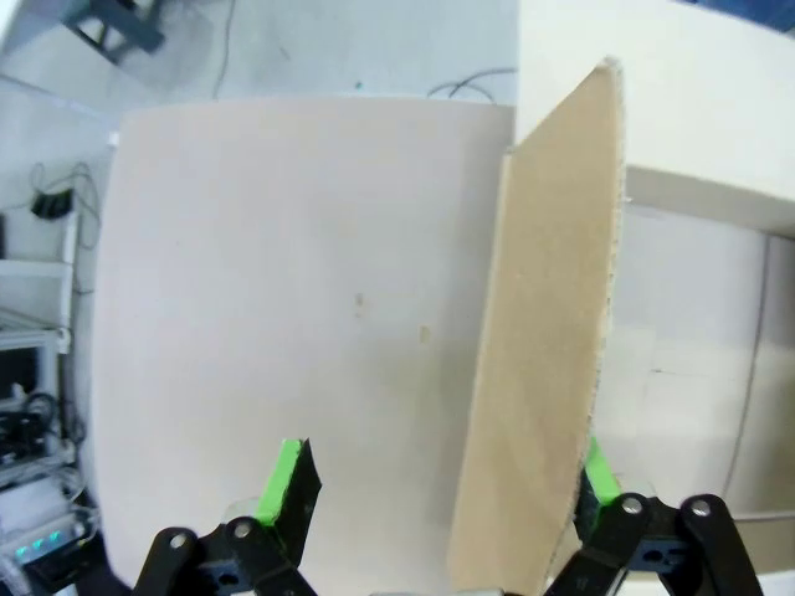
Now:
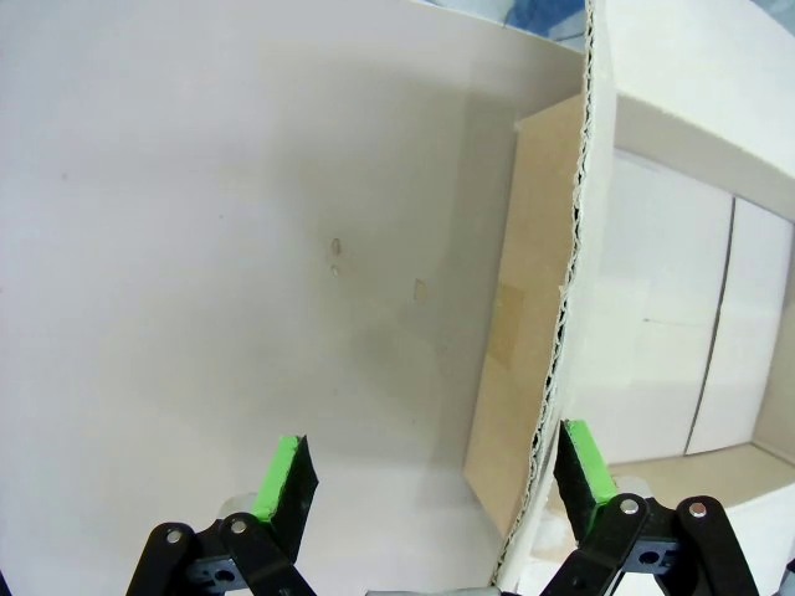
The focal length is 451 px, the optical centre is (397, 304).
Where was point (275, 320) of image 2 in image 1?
[314, 353]
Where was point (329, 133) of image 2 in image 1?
[354, 212]
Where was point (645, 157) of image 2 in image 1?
[645, 206]
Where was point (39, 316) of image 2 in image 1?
[157, 336]
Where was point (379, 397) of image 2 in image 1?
[390, 421]
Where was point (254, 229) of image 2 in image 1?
[301, 284]
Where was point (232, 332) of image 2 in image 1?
[284, 359]
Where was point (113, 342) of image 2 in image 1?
[205, 359]
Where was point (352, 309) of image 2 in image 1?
[370, 348]
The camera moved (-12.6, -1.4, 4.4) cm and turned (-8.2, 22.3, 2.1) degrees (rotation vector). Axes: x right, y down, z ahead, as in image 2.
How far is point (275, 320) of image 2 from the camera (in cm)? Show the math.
In image 1: (314, 353)
Lens distortion: small
Corrected for the turn = (314, 353) rotated by (8.2, -22.3, -2.1) degrees = (109, 297)
Parallax in x = 109 - 275 = -166 px
Pixels from centre = 109 - 397 = -288 px
Depth = (focal length * move right - pixels from centre * move ahead) / parallax = (451 * (-12.6) - (-288) * 4.4) / (-166) = (-5682.6 - (-1267.2)) / (-166) = -4415.4 / (-166) = 26.6 cm
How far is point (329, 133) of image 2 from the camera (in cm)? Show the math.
In image 1: (354, 212)
Lens distortion: too large to triangulate
Depth ≈ 25.6 cm
